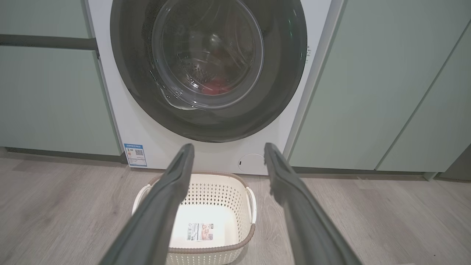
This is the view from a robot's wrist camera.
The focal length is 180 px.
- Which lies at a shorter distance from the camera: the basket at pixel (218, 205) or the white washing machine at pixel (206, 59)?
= white washing machine
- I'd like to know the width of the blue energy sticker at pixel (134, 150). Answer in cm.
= 7.6
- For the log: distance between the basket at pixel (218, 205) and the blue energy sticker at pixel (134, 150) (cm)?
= 38.3
